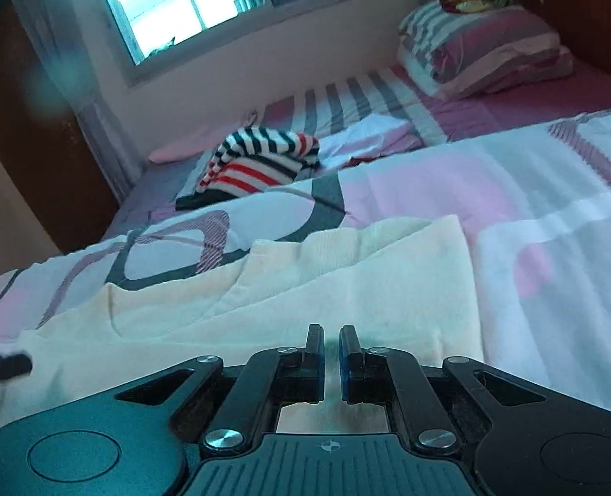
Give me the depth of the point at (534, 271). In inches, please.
6.6 in
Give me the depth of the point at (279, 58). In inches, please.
61.5 in
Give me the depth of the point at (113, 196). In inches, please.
76.1 in
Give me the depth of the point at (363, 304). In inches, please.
7.6 in
